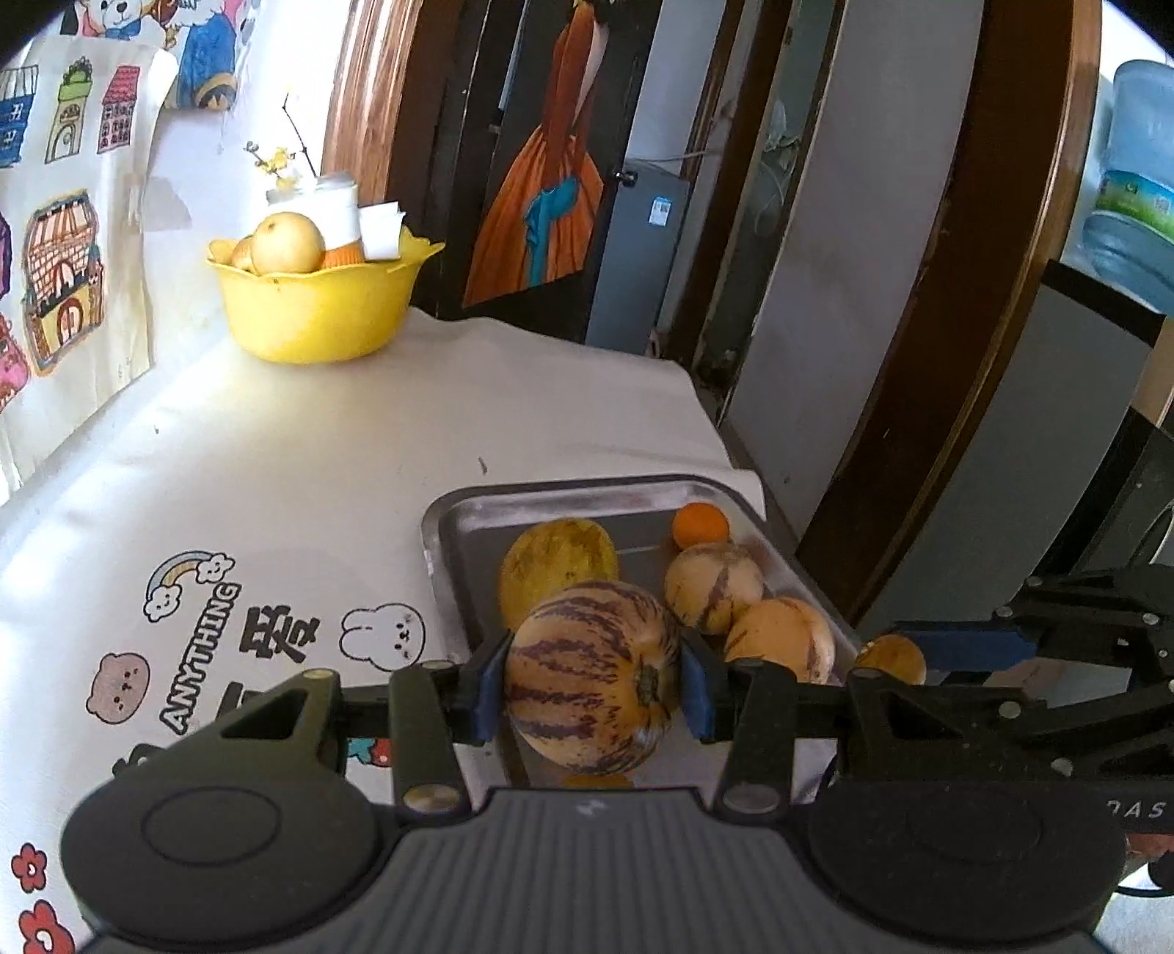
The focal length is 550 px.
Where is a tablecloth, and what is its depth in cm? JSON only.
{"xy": [220, 500], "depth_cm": 26.7}
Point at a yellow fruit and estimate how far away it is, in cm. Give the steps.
Position in the image: (558, 561)
Edges: (497, 591), (609, 536)
Size in the image = √((609 - 497)² + (591 - 536)²) = 125 px
Physical size ≈ 5.4 cm
Distance from the camera = focal length × physical size / size in the image = 550 × 5.4 / 125 = 23.8 cm
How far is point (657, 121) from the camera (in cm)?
189.4
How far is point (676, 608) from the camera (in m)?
0.266
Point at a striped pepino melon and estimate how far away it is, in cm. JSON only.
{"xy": [593, 676], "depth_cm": 11.4}
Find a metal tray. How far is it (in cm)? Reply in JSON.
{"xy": [565, 495], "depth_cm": 32.3}
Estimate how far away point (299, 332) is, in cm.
36.7
